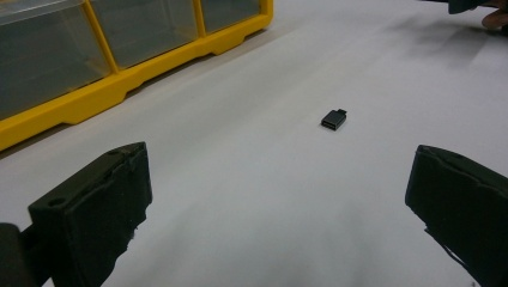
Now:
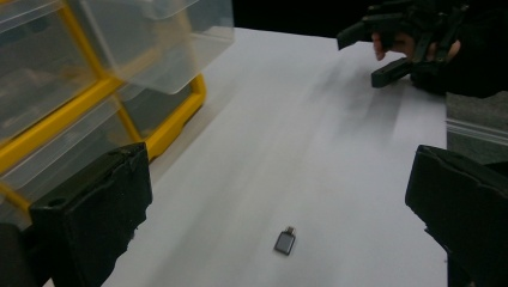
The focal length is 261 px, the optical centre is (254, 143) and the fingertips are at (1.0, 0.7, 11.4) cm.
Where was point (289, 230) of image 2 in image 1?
[340, 110]
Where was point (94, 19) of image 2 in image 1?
out of view
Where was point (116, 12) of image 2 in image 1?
out of view
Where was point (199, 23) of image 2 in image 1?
out of view
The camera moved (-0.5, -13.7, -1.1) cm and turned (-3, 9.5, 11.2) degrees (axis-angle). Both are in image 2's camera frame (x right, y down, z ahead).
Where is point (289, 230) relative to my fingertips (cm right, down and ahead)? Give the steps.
Match in image 1: (340, 110)
Lens distortion: small
Without the rotation = (340, 110) rotated by (3, -9.5, -11.2) degrees = (286, 86)
Parallax in y = 86 − 230 = -144 px
Pixels from centre = 86 − 143 = -57 px
Depth = (focal length × move down − pixels from centre × move ahead) / parallax = (261 × (-13.7) − (-57) × (-1.1)) / (-144) = (-3575.7 − 62.7) / (-144) = -3638.4 / (-144) = 25.3 cm
Right of the camera = (x − centre x) × depth / focal length = (289 − 254) × 25.3 / 261 = 3.4 cm
Down from the camera = (y − centre y) × depth / focal length = (230 − 143) × 25.3 / 261 = 8.4 cm
From the fingertips = (right, down, depth) − fingertips = (3.4, 8.4, 25.3) − (1.0, 0.7, 11.4) = (2.4, 7.7, 13.9) cm
Between the fingers? no
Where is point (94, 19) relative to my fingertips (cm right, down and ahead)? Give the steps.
Match in image 1: out of view, so can't triangulate
Depth by eye ≈ 21.2 cm
Right of the camera ≈ -13.2 cm
Down from the camera ≈ -10.2 cm
From the fingertips = (right, down, depth) − fingertips = (-13.2, -10.2, 21.2) − (1.0, 0.7, 11.4) = (-14.2, -10.9, 9.8) cm
Between the fingers? no
